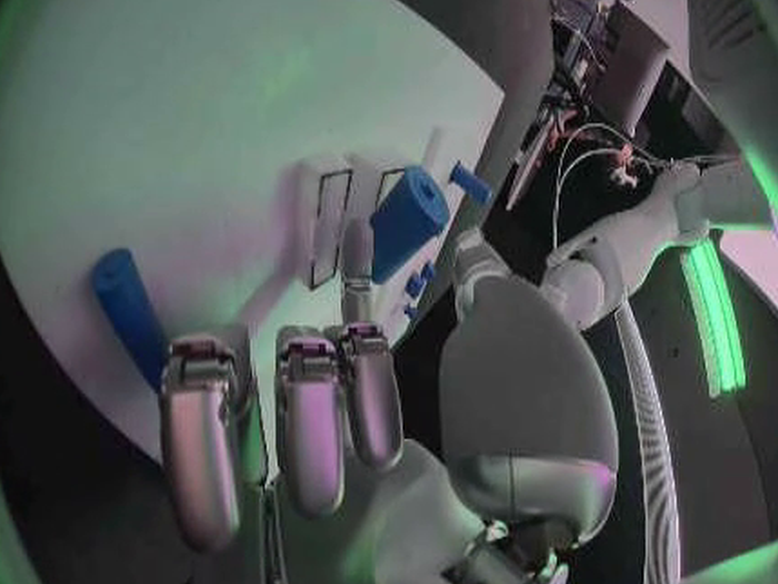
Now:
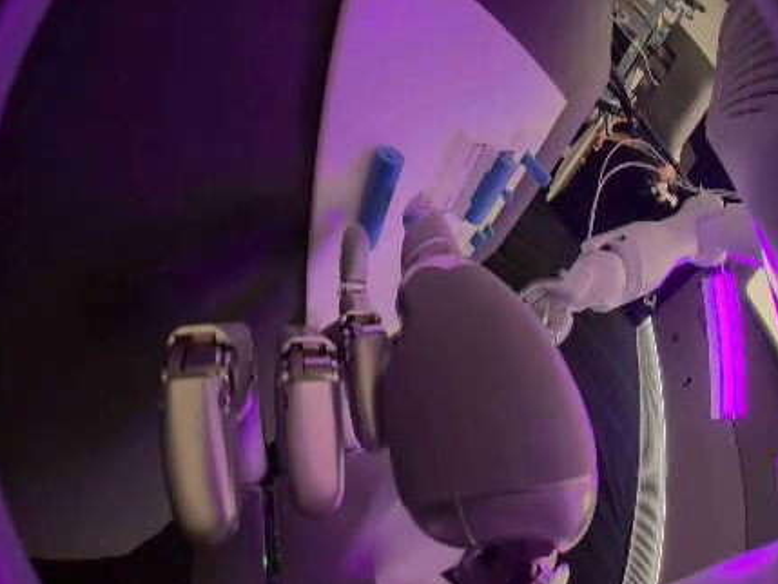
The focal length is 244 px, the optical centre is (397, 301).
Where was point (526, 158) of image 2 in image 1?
[457, 174]
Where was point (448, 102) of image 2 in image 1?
[242, 127]
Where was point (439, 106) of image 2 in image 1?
[221, 141]
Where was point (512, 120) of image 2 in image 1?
[415, 125]
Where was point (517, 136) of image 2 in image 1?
[435, 148]
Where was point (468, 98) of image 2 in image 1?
[292, 107]
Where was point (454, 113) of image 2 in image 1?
[267, 140]
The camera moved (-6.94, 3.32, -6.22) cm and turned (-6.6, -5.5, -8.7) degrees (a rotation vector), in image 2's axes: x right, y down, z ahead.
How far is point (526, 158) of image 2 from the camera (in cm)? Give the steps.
Same point in image 1: (457, 174)
Lens distortion: too large to triangulate
Estimated depth ≈ 26.2 cm
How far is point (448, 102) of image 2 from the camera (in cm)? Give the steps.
Same point in image 1: (242, 127)
Lens distortion: too large to triangulate
Estimated depth ≈ 12.6 cm
